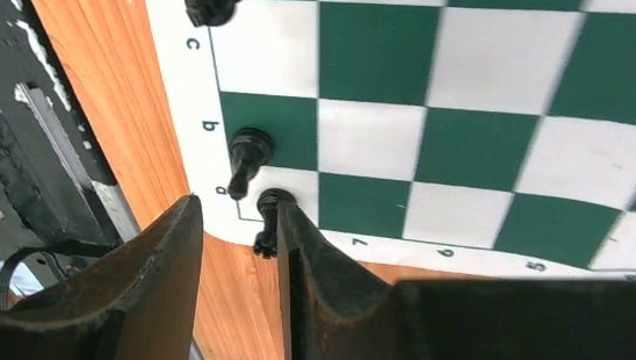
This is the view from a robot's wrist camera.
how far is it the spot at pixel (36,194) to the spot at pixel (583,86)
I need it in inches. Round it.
Close to 10 in.
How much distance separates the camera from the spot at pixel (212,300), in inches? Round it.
About 12 in from the camera.
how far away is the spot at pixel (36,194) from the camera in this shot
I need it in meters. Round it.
0.25 m.
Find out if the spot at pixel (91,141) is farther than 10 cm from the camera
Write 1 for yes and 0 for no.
1
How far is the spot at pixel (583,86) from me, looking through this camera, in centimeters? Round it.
Depth: 16 cm.
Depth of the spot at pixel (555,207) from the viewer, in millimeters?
I'd estimate 201 mm.
